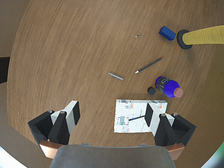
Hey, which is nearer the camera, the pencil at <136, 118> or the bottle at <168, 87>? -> bottle
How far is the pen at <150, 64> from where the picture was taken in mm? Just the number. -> 400
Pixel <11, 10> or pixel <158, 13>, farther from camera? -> pixel <11, 10>
